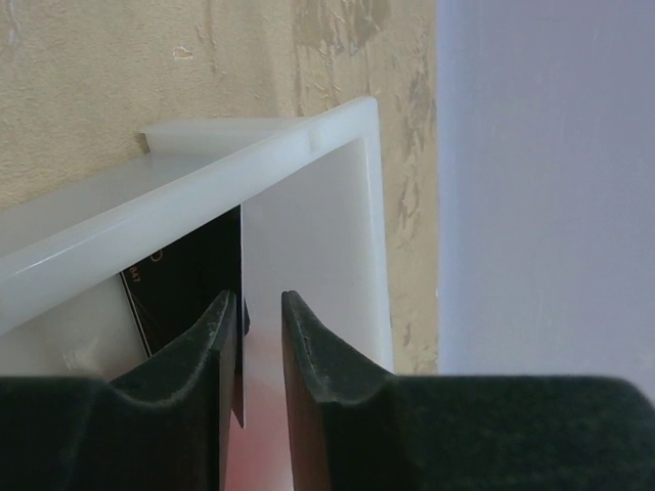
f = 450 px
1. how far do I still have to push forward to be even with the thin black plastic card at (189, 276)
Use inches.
0.8 in
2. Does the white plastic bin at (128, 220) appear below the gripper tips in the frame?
no
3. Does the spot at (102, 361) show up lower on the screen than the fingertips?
yes
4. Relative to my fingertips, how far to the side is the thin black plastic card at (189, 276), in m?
left: 0.027 m
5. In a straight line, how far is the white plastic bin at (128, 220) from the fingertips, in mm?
73 mm
